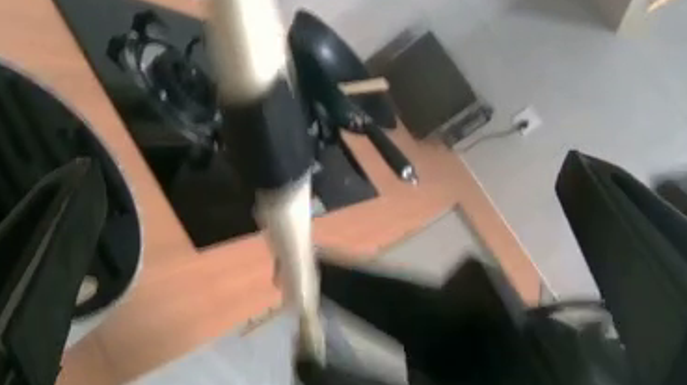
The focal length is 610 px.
What is the distance between the camera and the spot at pixel (520,203)? Answer in metres.
1.8 m
Give me the depth of the spot at pixel (591,108). Answer in metres.
1.8 m
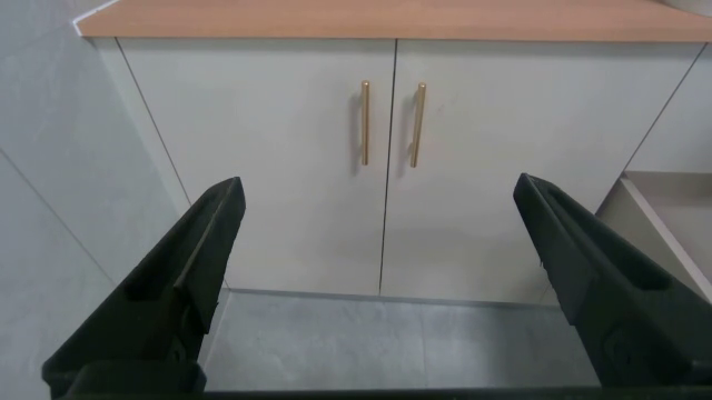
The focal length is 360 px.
What is the distance between the camera and the cabinet doors at (389,222)? Answer in metres.
0.8 m
Give me the depth of the spot at pixel (408,337). Answer in metres.
1.0 m
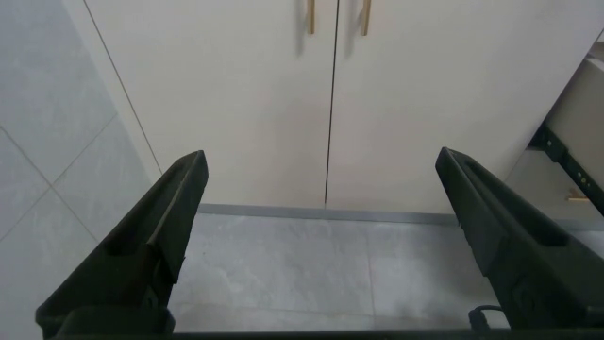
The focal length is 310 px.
What is the distance between the camera and the spot at pixel (385,61)? Answer in metres.
0.5 m
Give me the depth of the spot at pixel (439,63). Answer in metres.
0.5 m
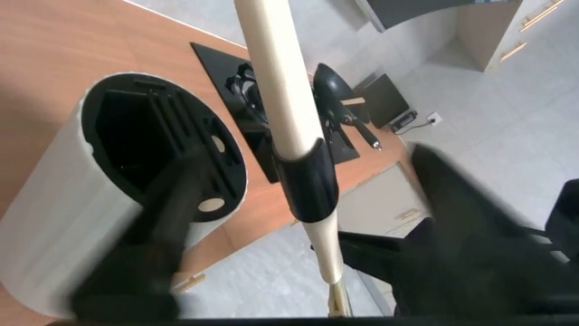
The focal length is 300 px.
What is the distance between the camera and the spot at pixel (560,128)? Answer in metres.
1.5 m
Give me the depth of the spot at pixel (545,167). Answer in metres.
1.5 m
